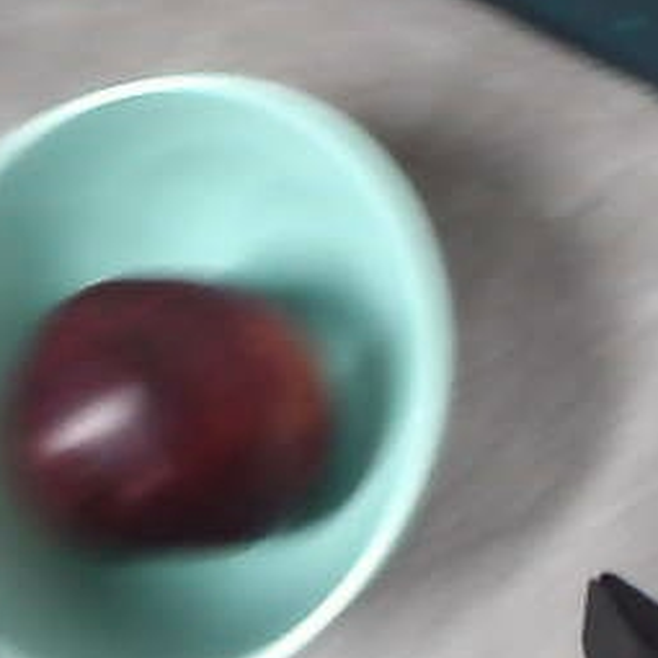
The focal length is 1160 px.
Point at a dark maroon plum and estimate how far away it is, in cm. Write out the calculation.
Pixel: (166, 424)
Edge pixels: (6, 412), (329, 412)
Size in pixels = 329 - 6 = 323 px
Actual size ~ 6.4 cm
Distance from the camera = focal length * actual size / size in pixels = 1160 * 6.4 / 323 = 23.0 cm
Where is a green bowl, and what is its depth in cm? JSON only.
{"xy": [223, 179], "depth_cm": 25.2}
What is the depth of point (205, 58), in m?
0.296
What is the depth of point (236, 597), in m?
0.241
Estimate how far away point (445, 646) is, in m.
0.241
